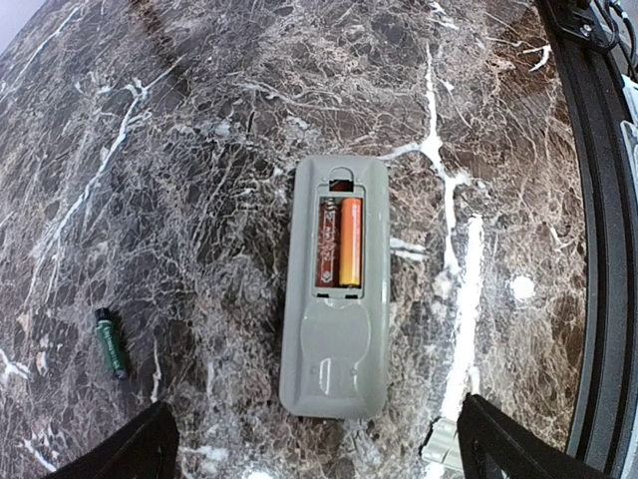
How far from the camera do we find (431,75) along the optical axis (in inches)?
8.41

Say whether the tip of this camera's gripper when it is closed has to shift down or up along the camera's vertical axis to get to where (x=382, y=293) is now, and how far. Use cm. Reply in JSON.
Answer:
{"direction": "up", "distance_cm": 3.0}

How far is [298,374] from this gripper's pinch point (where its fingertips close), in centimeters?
5.1

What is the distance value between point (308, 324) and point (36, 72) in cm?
41.1

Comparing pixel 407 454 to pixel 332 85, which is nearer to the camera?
pixel 407 454

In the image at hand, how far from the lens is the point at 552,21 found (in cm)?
22.7

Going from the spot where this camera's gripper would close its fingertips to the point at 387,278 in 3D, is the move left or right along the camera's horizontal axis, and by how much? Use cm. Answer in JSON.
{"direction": "right", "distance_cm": 3.3}

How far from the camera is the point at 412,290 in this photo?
170mm

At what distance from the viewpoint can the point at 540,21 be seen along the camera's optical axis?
23.3cm

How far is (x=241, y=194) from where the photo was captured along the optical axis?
195 mm

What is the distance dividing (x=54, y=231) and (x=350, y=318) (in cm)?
21.5

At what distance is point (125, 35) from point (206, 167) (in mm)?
210

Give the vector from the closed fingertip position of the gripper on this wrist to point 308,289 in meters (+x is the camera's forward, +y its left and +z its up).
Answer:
(0.061, 0.003, 0.032)

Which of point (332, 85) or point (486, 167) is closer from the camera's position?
point (486, 167)

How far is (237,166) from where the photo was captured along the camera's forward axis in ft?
0.660

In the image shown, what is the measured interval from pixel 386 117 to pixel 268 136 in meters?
0.075

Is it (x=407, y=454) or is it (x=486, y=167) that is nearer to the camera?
(x=407, y=454)

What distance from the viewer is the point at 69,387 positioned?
0.166 metres

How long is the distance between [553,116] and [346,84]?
0.157 m

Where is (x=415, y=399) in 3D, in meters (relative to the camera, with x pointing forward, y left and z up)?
(0.153, -0.052, -0.079)

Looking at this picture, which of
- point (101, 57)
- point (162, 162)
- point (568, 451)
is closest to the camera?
point (568, 451)

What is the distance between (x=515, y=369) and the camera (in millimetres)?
151

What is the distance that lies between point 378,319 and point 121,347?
0.476 feet

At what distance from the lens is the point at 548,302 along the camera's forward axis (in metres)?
0.160

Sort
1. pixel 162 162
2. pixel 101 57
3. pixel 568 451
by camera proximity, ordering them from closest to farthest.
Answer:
pixel 568 451
pixel 162 162
pixel 101 57

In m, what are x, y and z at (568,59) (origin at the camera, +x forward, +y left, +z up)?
(0.216, -0.232, 0.162)

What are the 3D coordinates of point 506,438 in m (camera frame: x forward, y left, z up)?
(0.063, -0.047, -0.047)
